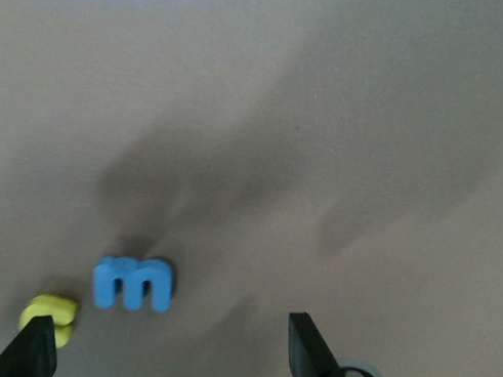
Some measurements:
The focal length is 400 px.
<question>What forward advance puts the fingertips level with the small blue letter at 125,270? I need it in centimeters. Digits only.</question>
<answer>2.5</answer>
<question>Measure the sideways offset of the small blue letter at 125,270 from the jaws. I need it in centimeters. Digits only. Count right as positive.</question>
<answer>-2.4</answer>
